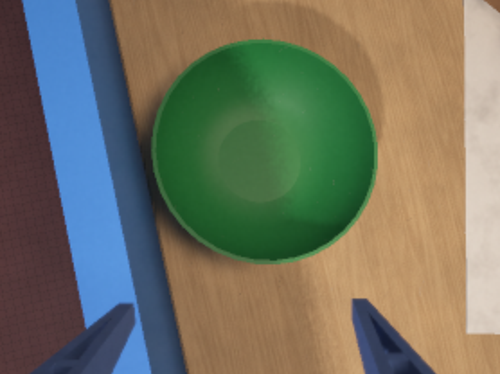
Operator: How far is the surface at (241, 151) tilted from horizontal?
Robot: approx. 0 deg
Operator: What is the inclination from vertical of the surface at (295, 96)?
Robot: approx. 48 deg
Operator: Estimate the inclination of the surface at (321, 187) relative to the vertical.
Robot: approx. 52 deg
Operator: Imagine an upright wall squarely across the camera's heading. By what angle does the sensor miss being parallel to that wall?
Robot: approx. 79 deg
